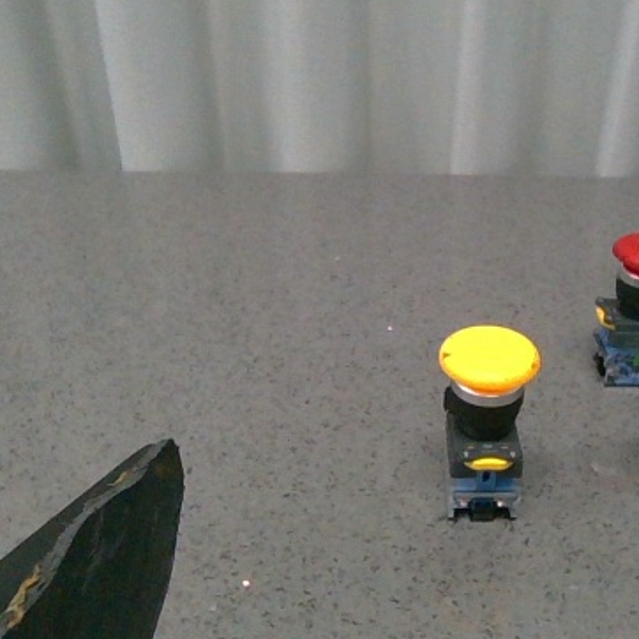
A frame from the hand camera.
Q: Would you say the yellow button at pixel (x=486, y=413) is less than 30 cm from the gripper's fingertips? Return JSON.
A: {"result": true}
